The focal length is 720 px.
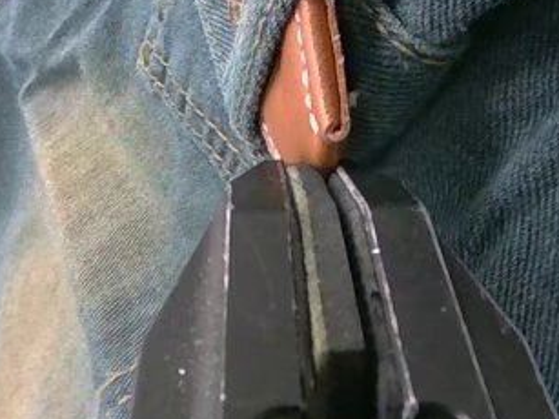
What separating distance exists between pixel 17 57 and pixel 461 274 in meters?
0.19

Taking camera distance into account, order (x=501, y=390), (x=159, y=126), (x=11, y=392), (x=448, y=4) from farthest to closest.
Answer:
(x=11, y=392)
(x=159, y=126)
(x=448, y=4)
(x=501, y=390)

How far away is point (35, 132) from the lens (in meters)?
0.21

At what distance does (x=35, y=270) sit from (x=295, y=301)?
0.18m

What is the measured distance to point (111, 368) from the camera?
0.524 feet

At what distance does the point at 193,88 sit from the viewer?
151mm

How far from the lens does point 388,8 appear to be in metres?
0.09

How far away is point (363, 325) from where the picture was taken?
67mm

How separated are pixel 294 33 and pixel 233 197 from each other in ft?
0.09

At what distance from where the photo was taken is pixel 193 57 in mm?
151

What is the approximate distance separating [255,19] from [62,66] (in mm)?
125

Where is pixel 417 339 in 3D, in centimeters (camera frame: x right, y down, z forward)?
(1.2, 1.1, 6.3)

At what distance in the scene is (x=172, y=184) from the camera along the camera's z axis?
0.519ft

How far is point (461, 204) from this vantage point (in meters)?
0.10

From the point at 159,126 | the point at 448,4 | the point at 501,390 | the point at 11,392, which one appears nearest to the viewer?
the point at 501,390

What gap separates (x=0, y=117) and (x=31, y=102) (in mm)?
44

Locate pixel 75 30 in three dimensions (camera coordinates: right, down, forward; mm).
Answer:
(-59, -52, 204)

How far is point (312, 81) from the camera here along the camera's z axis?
89 millimetres

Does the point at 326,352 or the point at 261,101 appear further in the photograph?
the point at 261,101

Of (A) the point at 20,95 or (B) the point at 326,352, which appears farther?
(A) the point at 20,95

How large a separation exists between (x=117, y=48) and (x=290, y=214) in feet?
0.41

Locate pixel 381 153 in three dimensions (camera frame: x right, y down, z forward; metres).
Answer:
(0.015, -0.008, 0.106)
